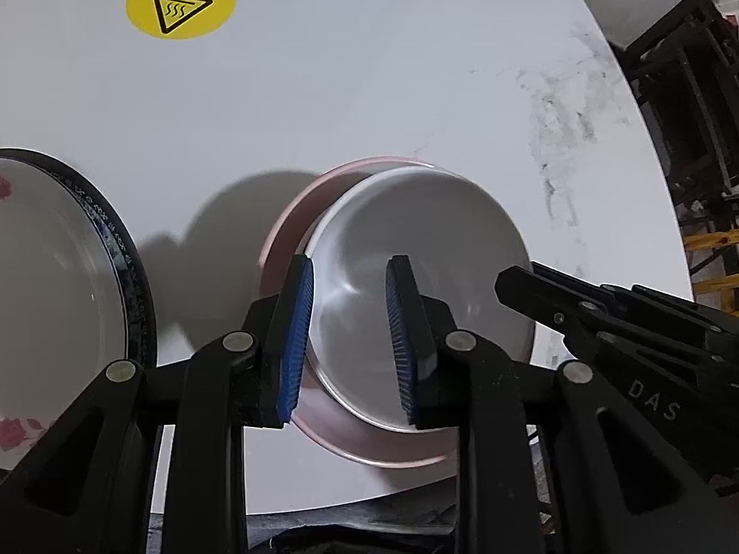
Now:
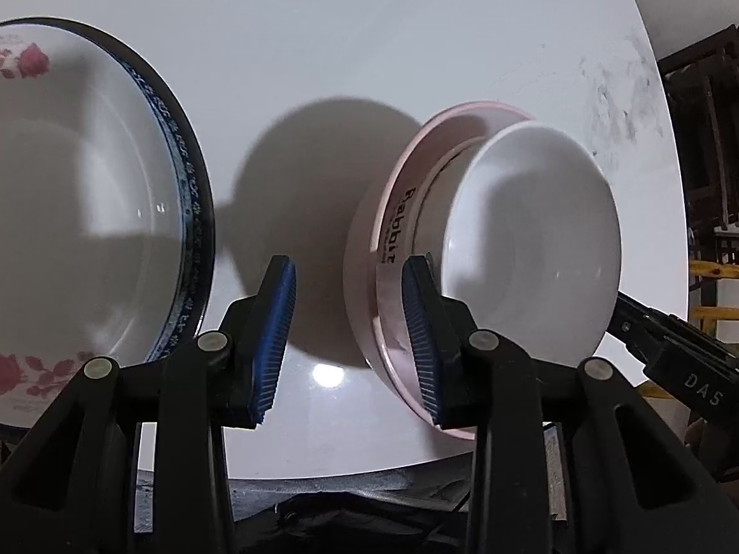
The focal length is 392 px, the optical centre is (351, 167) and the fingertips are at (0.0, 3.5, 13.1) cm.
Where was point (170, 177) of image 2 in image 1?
[108, 266]
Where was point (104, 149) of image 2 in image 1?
[60, 249]
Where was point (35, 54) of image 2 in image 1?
out of view
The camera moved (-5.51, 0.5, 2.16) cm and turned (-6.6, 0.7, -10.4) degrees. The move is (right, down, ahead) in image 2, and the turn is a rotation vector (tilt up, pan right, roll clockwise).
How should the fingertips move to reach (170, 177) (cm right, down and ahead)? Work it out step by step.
In image 1: (108, 266)
Lens distortion: too large to triangulate
Estimated depth: about 15.1 cm
Right of the camera: about -7.5 cm
Down from the camera: about 0.4 cm
Offset = (right, down, depth) - fingertips = (-7.5, 0.4, 15.1) - (0.0, 3.5, 13.1) = (-7.5, -3.1, 2.0) cm
If I closed now, would that point be between the fingertips? no
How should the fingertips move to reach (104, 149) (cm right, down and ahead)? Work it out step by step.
In image 1: (60, 249)
Lens distortion: too large to triangulate
Estimated depth: about 15.4 cm
Right of the camera: about -11.3 cm
Down from the camera: about -0.8 cm
Offset = (right, down, depth) - fingertips = (-11.3, -0.8, 15.4) - (0.0, 3.5, 13.1) = (-11.3, -4.3, 2.3) cm
If I closed now, would that point be between the fingertips? no
